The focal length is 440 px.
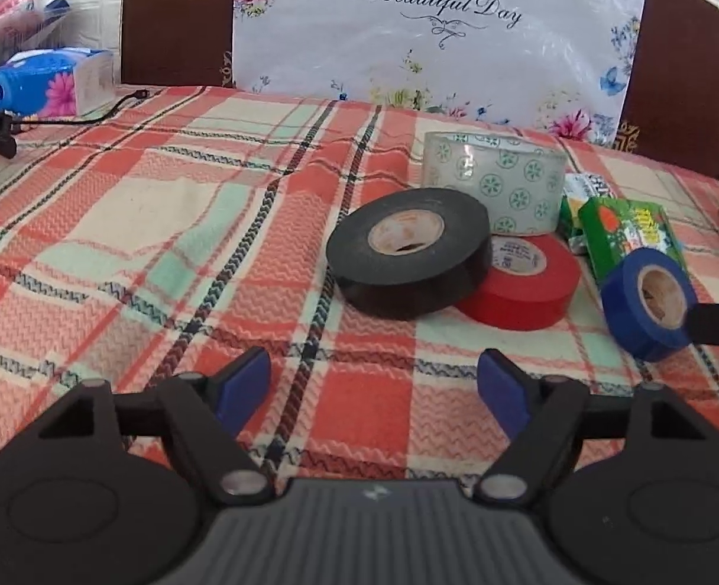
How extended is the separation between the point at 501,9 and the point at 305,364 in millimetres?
426

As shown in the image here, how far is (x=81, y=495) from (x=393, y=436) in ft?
0.34

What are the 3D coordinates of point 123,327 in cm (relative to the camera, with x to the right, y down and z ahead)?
(-9.1, 1.5, 15.3)

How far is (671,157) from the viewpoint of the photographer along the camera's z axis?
1.476 feet

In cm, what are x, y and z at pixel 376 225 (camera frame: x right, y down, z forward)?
(0.8, -3.1, 20.5)

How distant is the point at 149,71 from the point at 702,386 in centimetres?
61.0

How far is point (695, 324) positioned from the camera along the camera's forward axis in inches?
5.81

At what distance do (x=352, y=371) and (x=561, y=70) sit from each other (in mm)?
436

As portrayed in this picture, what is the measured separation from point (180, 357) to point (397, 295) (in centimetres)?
8.7

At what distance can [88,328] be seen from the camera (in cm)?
14.4

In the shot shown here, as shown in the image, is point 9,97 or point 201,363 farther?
point 9,97

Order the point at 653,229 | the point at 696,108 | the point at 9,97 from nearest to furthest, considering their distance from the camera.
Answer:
the point at 653,229, the point at 9,97, the point at 696,108

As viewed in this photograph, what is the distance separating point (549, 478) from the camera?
0.06 m

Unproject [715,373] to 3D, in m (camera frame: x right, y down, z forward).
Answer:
(0.181, 0.046, 0.169)

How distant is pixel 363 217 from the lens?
21.2 centimetres

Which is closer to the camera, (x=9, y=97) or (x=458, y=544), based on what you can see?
(x=458, y=544)

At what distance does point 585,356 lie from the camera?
0.17m

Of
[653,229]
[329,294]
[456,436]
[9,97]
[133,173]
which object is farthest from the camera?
[9,97]

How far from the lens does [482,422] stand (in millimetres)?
146

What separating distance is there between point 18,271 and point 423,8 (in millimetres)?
432

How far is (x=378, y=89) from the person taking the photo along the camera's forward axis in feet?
1.49

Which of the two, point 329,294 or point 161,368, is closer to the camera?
point 161,368

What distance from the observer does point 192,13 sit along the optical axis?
0.41 m
